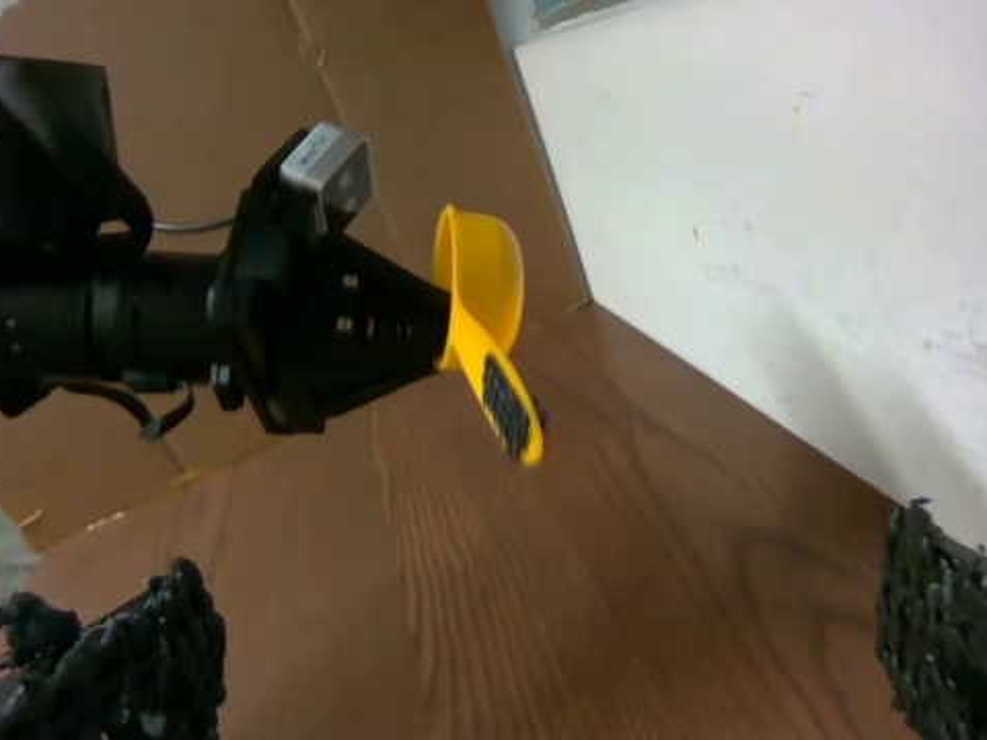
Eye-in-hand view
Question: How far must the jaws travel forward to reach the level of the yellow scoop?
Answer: Approx. 164 millimeters.

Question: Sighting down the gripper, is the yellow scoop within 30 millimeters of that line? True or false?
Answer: True.

